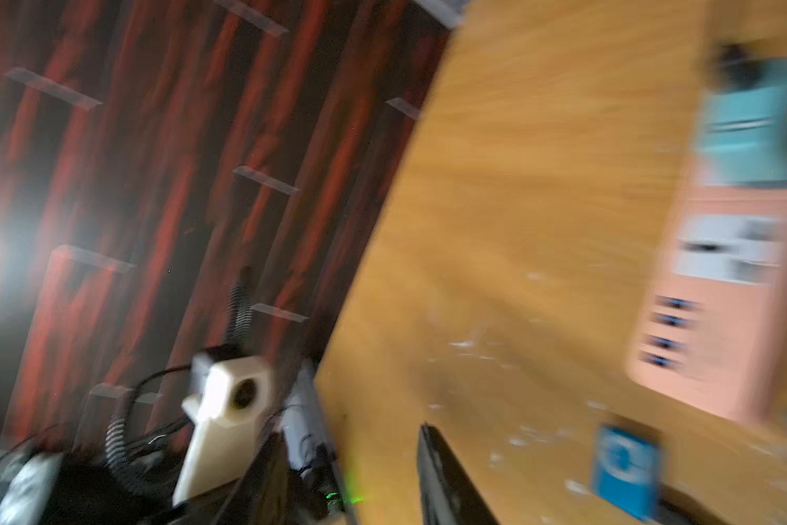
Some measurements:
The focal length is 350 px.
Looking at this wrist-camera photo, should the end effector go up or down to be pointed right at the teal charger located at (753, 143)? Return JSON. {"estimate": "up"}
Give the horizontal offset in the image from the fingertips to the teal charger located at (753, 143). I need it in m. Return JSON. Positive means left. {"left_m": -0.175}
Should the TCP slide left or right to align with the pink power strip located at (719, 310)? Return JSON. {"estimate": "right"}
How much further along its pointing direction must the tool tip go to reach the level of the pink power strip located at (719, 310), in m? Return JSON. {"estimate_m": 0.083}
